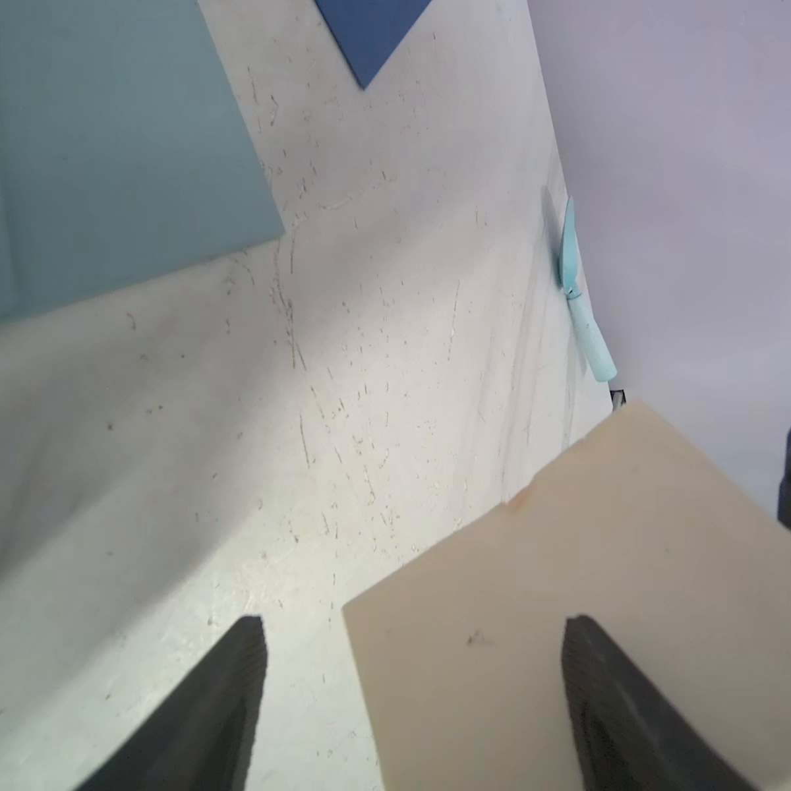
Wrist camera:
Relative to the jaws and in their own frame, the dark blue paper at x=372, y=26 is 0.025 m to the left, 0.143 m up and 0.228 m forward.
